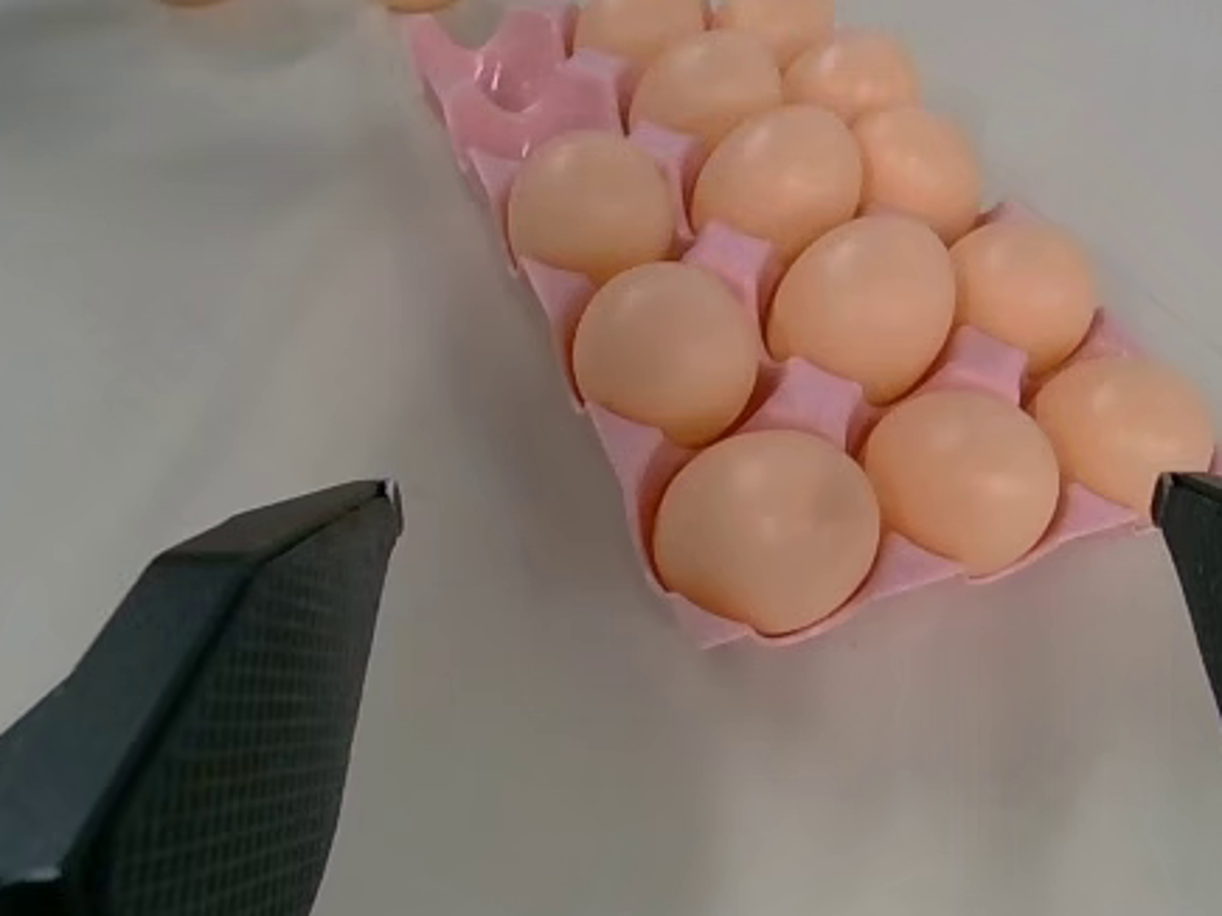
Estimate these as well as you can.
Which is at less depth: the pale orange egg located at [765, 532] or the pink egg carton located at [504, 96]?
The closer one is the pale orange egg.
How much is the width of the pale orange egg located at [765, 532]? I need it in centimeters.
Roughly 4.0 cm.
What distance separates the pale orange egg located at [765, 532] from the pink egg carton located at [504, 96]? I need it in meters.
About 0.179 m, straight-line.
